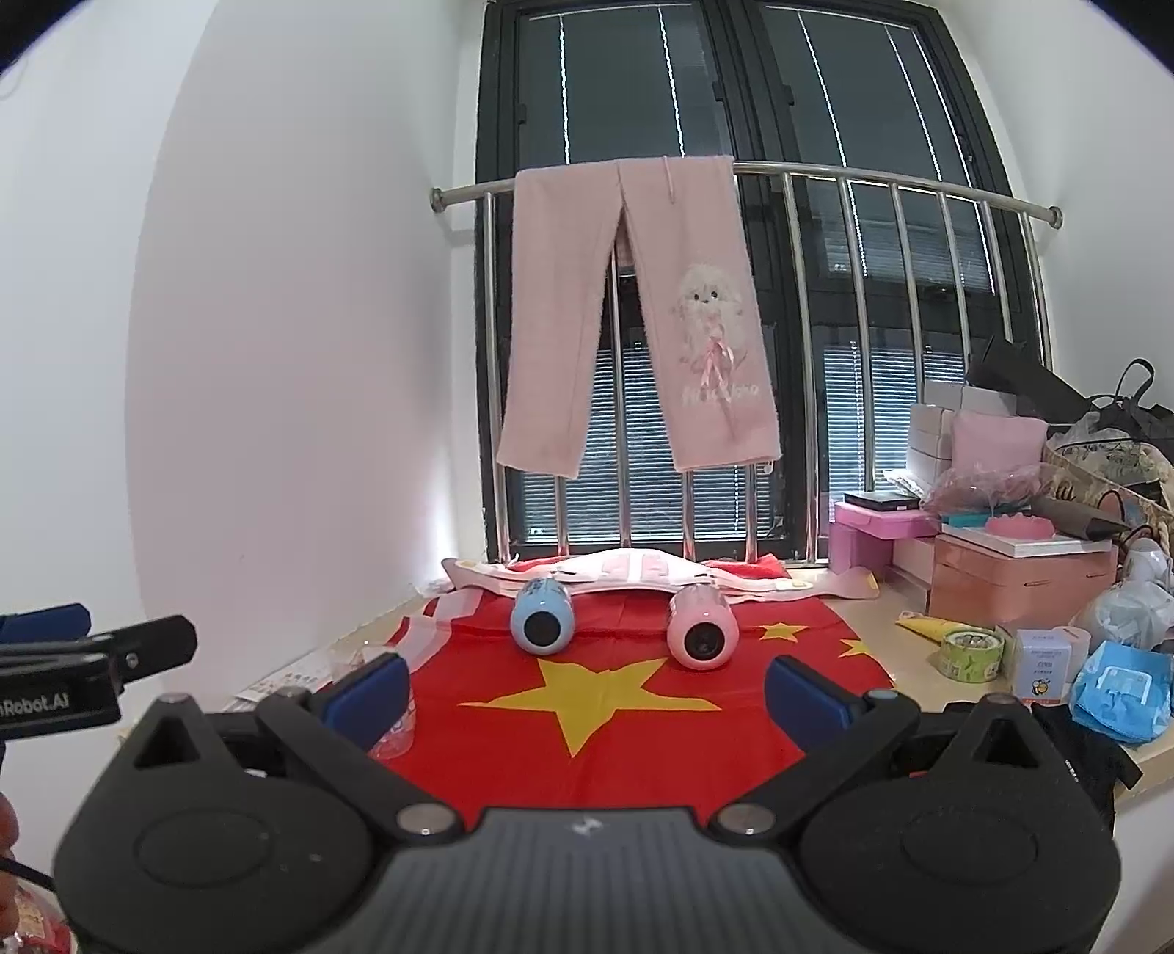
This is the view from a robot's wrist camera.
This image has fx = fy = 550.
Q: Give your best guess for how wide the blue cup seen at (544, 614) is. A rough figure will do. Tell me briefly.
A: 8 cm
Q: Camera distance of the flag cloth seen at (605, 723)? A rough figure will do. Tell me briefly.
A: Roughly 47 cm from the viewpoint.
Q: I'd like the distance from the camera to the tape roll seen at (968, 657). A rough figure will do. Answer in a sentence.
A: It's roughly 47 cm from the lens.
